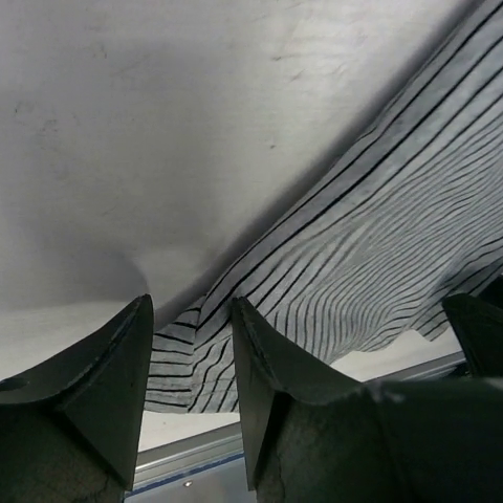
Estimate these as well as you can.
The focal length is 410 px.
Relative to my fingers, the striped cloth at x=420, y=215 is on my right.
The gripper's remaining advance to be level with the striped cloth at x=420, y=215 is 3.9 cm.
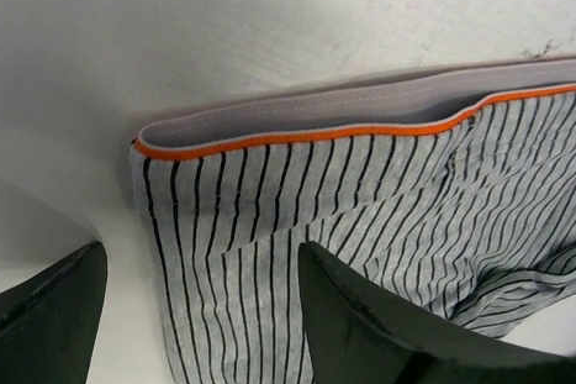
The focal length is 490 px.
Relative to my fingers, the striped grey underwear at x=460, y=185 is on my right.
The gripper's remaining advance to be level with the striped grey underwear at x=460, y=185 is 3.6 cm.
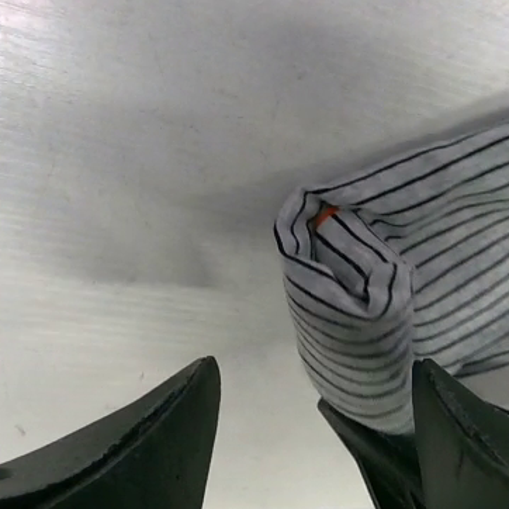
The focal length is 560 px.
Relative to my fingers, the striped grey underwear at x=477, y=249 is on my right.
The gripper's remaining advance to be level with the striped grey underwear at x=477, y=249 is 4.3 cm.
